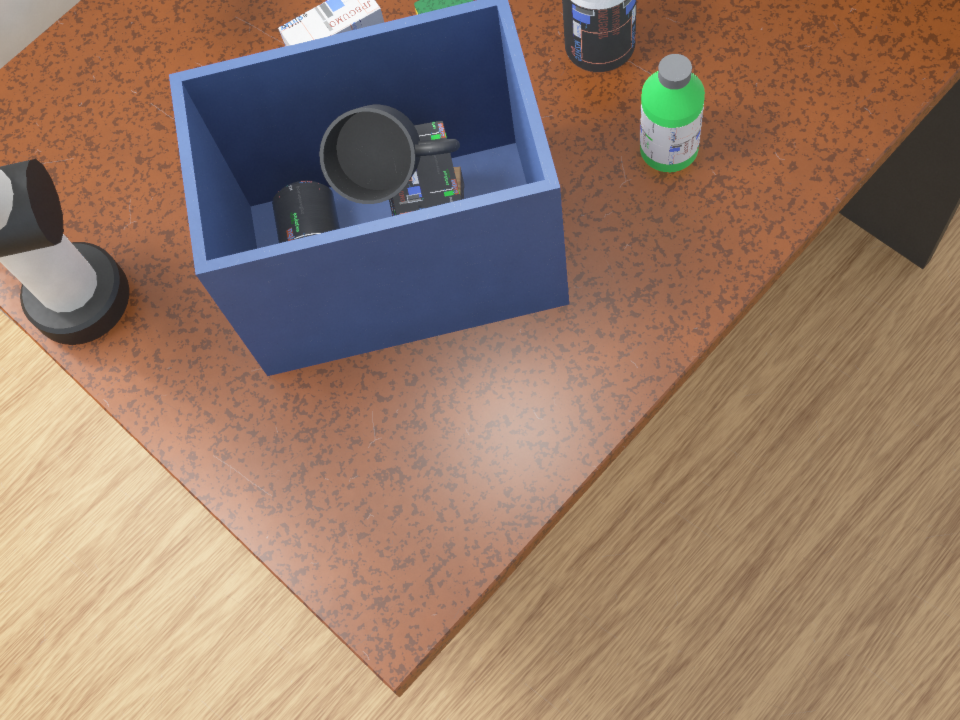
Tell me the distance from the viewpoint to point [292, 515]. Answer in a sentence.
Along the camera's viewing axis, point [292, 515] is 1120 mm out.
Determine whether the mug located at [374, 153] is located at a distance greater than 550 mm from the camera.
Yes.
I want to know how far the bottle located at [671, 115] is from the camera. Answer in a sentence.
In camera coordinates, the bottle located at [671, 115] has a depth of 1131 mm.
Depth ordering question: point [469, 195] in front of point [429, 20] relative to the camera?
No.
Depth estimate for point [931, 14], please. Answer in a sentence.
The camera sees point [931, 14] at a depth of 1258 mm.
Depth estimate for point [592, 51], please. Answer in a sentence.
The z-distance from the camera to point [592, 51] is 1236 mm.
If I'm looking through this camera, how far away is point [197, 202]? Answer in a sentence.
The distance between the lens and point [197, 202] is 1001 mm.
